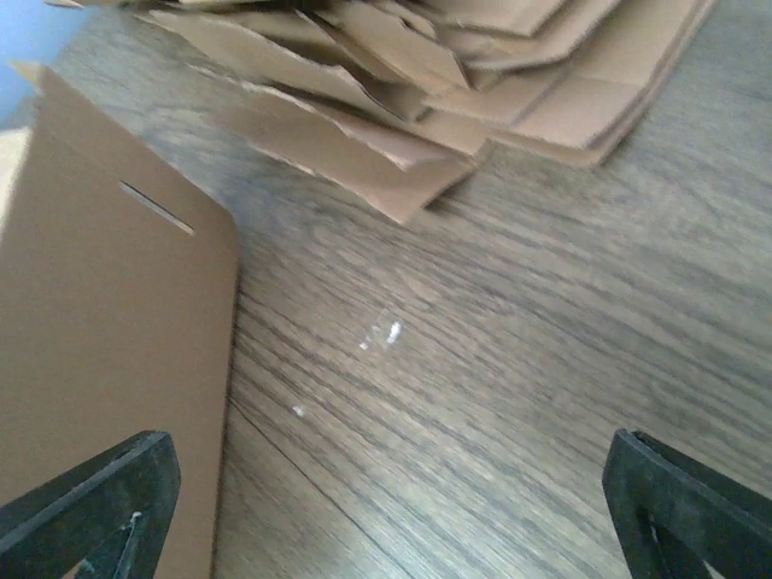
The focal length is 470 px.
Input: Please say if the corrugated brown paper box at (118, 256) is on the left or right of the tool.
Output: left
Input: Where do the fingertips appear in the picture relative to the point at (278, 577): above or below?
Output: In the picture, the fingertips are above the point at (278, 577).
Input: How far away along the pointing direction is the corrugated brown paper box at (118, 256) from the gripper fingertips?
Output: Estimated 11.5 centimetres.
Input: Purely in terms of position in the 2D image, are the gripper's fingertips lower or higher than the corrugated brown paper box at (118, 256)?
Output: The gripper's fingertips are lower in the 2D image.
